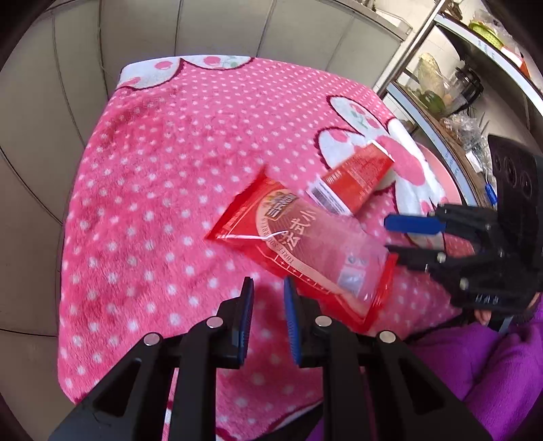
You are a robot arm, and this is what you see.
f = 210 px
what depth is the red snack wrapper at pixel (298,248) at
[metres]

~0.124 m

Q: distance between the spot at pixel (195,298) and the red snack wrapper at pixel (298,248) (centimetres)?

~7.3 cm

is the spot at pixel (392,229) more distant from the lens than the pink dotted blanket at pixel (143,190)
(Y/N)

Y

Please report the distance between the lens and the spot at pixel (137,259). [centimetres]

~12.1 cm

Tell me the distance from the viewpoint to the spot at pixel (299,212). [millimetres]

~135 mm

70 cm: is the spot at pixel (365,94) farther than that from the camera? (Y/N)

N

